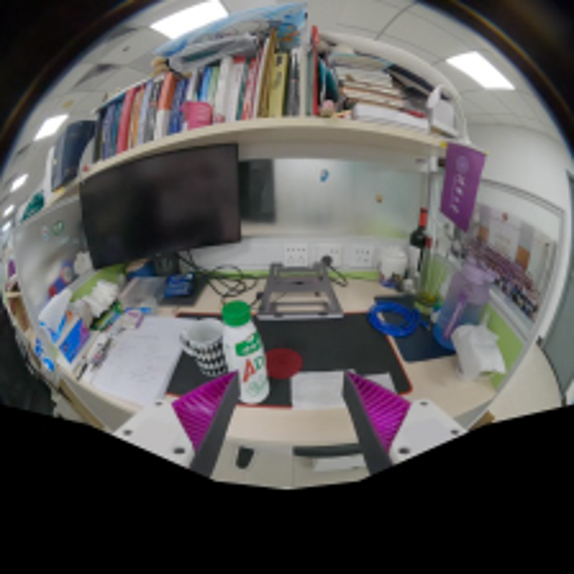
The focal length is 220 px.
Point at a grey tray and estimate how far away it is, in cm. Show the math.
Position in the image: (290, 290)
Edges: (265, 290), (331, 290)
Apparent span = 331 - 265 = 66 px
True span ≈ 18.4 cm
Distance from the camera = focal length · true span / apparent span = 220 · 18.4 / 66 = 61.3 cm
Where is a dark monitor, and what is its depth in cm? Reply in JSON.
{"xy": [175, 201], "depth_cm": 54.6}
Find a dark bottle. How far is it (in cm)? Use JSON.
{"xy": [421, 244], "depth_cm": 59.2}
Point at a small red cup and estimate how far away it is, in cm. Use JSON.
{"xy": [283, 370], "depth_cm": 38.3}
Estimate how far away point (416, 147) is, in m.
0.416
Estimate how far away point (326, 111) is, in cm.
33.3
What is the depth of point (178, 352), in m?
0.407
